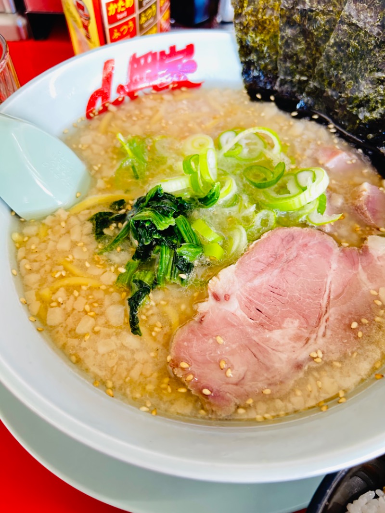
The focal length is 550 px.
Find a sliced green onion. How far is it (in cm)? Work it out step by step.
Position in the image: (295, 191)
Endpoints: (263, 202), (328, 179)
Size in pixels = √((328 - 263)² + (202 - 179)²) = 69 px
True size ≈ 3.0 cm
Depth = focal length · true size / size in pixels = 550 · 3.0 / 69 = 23.9 cm
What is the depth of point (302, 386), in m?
0.205
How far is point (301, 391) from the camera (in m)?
0.203
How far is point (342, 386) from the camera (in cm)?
20.4
